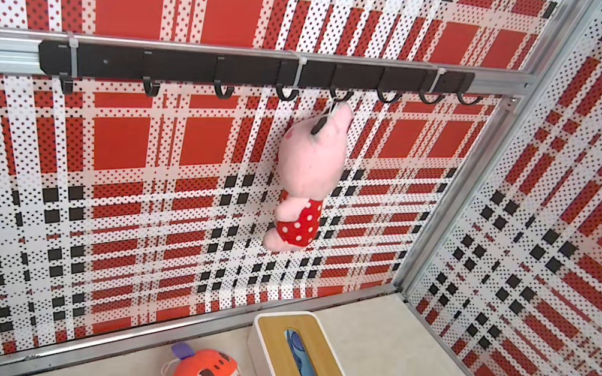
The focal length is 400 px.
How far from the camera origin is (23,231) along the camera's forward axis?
18.26 inches

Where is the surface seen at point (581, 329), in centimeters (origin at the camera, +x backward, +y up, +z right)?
(-76.9, -22.7, 45.1)

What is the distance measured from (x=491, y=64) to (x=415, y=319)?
479 mm

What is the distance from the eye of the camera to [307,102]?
1.977ft

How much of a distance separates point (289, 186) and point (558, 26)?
51.8cm

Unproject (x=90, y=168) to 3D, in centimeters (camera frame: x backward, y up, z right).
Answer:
(-47.1, 2.5, -26.4)

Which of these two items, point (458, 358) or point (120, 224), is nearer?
point (120, 224)

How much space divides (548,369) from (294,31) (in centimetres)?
71.4

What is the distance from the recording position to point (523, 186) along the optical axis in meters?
0.837

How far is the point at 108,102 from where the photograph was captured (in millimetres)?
439

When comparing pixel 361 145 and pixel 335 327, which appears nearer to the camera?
pixel 361 145

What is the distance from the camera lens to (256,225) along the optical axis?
2.329 ft

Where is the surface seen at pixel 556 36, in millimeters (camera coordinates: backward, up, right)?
(-774, 216, 387)

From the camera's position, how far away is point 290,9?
0.503m

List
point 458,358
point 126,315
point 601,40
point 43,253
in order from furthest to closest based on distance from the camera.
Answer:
point 458,358, point 601,40, point 126,315, point 43,253

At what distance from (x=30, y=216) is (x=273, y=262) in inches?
18.10

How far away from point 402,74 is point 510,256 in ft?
1.449

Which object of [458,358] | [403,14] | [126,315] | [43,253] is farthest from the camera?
[458,358]

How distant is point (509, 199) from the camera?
2.817 ft

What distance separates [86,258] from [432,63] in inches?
22.43

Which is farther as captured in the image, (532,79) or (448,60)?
(532,79)

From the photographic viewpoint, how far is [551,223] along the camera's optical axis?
2.635 ft

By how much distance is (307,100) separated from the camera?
1.971 feet
